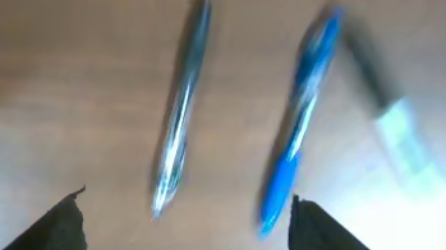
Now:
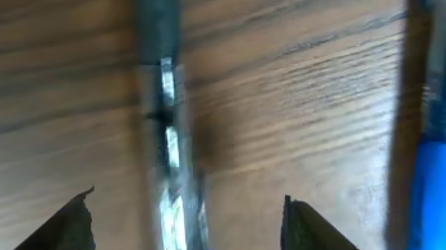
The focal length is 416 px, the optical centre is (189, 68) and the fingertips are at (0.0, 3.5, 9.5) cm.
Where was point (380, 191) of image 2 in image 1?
[257, 176]
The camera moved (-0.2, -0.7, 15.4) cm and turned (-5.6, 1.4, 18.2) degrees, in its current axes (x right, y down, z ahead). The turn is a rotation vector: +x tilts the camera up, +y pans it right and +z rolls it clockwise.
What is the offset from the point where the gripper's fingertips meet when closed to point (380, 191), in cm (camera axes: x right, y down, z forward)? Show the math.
Same point in image 1: (257, 176)
Lens distortion: small
Without the rotation = (257, 176) rotated by (5.6, -1.4, -18.2) degrees = (269, 110)
Disparity in x = 269 - 380 = -111 px
Pixels from centre = 269 - 189 = 80 px
Depth = (focal length · move right - pixels from centre · move ahead) / disparity = (416 · (-0.2) - 80 · 15.4) / (-111) = (-83.2 - 1232) / (-111) = -1315.2 / (-111) = 11.8 cm
Right of the camera = (x - centre x) · depth / focal length = (380 - 189) · 11.8 / 416 = 5.4 cm
Down from the camera = (y - centre y) · depth / focal length = (191 - 68) · 11.8 / 416 = 3.5 cm
From the fingertips = (right, down, depth) - fingertips = (5.4, 3.5, 11.8) - (0.0, 3.5, 9.5) = (5.4, 0.0, 2.3) cm
Between the fingers? no
